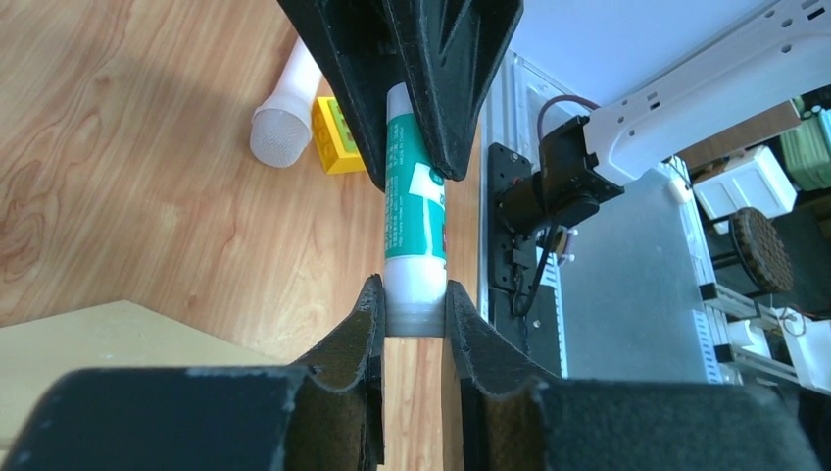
- Please work out how wide the glue stick is.
- 1.8 centimetres.
- Checking: how far is the glue stick from my camera right now?
- 12.5 centimetres.
- Need the glue stick's length.
- 6.6 centimetres.
